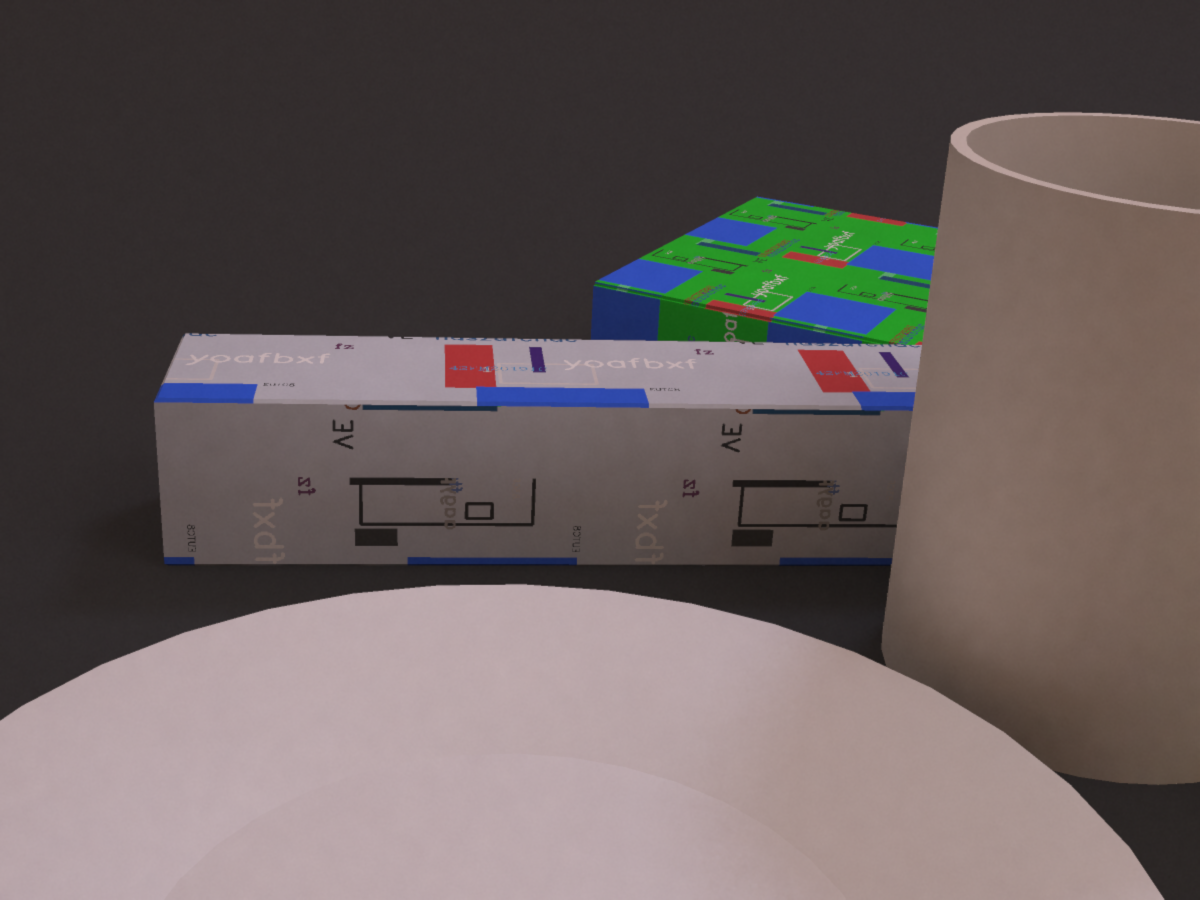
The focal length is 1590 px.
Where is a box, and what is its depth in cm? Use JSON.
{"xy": [531, 451], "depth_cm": 36.5}
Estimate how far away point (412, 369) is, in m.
0.376
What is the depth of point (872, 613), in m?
0.365
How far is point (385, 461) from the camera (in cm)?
36.3
